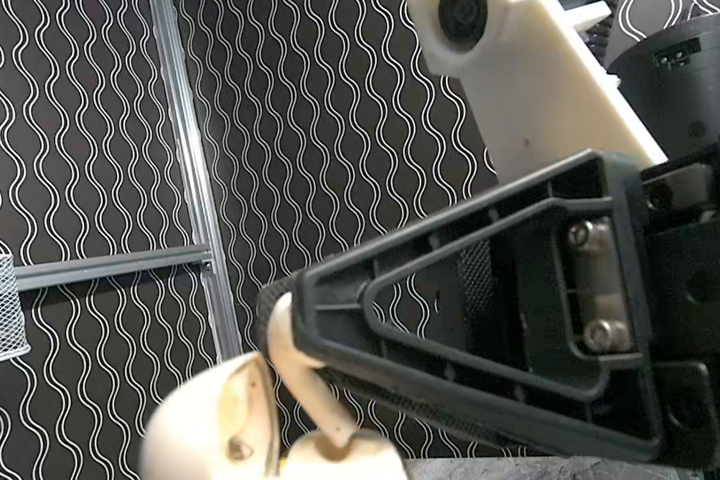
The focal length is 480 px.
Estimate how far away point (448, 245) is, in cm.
10.2
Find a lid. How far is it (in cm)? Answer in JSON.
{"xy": [210, 448], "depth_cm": 6.2}
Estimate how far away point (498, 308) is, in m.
0.120
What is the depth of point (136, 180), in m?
0.904
